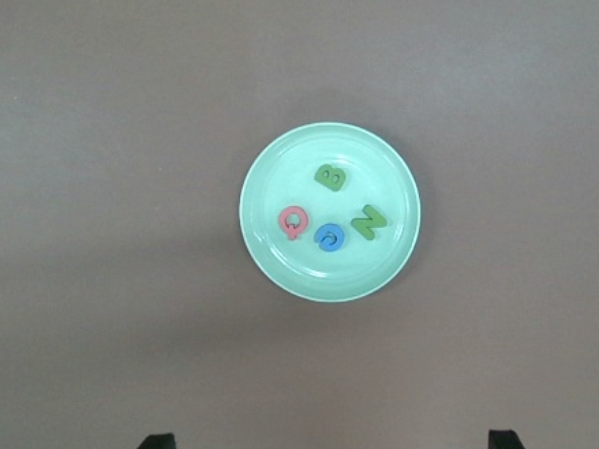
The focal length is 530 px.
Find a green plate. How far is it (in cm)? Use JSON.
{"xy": [329, 198], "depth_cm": 59.7}
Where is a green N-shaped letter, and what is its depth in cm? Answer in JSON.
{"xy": [374, 220], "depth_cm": 59.8}
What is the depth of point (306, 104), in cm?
58.0
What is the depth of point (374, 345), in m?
0.633
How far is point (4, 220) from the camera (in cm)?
61.2
